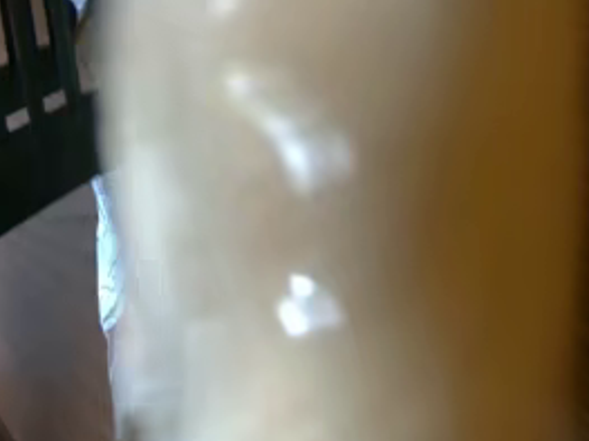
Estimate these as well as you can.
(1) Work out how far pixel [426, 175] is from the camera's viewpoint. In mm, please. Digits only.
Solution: 109
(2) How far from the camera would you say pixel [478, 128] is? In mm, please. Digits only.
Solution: 107
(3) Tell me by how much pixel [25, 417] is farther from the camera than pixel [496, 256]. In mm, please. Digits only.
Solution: 234
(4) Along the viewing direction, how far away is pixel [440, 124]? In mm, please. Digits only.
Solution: 108
